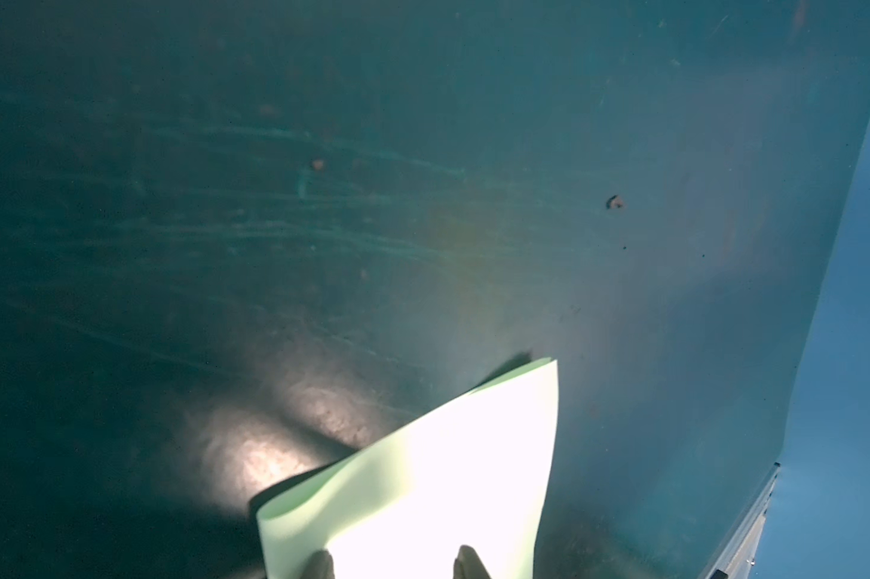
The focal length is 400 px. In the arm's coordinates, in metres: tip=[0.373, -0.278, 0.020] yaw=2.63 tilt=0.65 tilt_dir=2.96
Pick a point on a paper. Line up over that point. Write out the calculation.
Paper: pixel (444, 484)
Spot straight below the gripper: (367, 528)
Offset right in the picture ≈ 0.026 m
Offset up in the picture ≈ 0.001 m
Picture right, in the arm's axes = (cos(yaw), sin(yaw)) = (cos(2.63), sin(2.63)) = (-0.872, 0.490)
Picture up, in the arm's axes = (-sin(yaw), cos(yaw)) = (-0.490, -0.872)
Move = offset right * picture right + offset up * picture up = 0.026 * (-0.872, 0.490) + 0.001 * (-0.490, -0.872) = (-0.023, 0.012) m
Goal = tip + move = (0.373, -0.278) + (-0.023, 0.012) = (0.350, -0.266) m
Distance to move = sqrt((-0.023)^2 + 0.012^2) = 0.026 m
Already lined up (within 0.02 m)? 0.026 >= 0.02, so no
